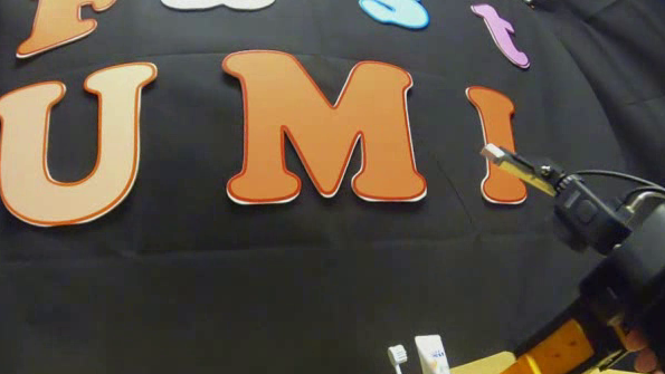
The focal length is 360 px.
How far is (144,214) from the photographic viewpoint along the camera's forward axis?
20.22 inches

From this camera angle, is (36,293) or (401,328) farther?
(401,328)

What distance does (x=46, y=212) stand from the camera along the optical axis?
45.0 centimetres

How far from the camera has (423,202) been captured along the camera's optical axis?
0.71 meters

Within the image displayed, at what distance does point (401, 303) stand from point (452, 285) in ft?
0.44

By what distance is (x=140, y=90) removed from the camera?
0.54 m

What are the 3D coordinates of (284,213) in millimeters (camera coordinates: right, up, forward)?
(-81, -51, 600)

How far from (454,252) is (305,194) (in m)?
0.35

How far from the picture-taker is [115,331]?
18.13 inches

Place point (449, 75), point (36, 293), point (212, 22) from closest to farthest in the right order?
point (36, 293)
point (212, 22)
point (449, 75)

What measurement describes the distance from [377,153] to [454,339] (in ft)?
1.58

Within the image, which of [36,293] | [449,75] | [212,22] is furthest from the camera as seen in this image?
[449,75]

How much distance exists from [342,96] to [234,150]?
24.4 centimetres

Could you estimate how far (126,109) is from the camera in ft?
1.74

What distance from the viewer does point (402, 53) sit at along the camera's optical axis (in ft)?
2.49

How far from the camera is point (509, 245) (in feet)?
2.61

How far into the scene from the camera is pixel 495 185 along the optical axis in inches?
31.46

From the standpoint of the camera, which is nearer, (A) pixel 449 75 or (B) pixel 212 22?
(B) pixel 212 22

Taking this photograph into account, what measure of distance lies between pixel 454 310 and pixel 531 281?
0.29 m

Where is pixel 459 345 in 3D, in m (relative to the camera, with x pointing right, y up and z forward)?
(0.312, -0.381, 0.708)

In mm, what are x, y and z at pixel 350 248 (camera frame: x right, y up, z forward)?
(33, -123, 633)

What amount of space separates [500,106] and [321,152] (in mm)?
546
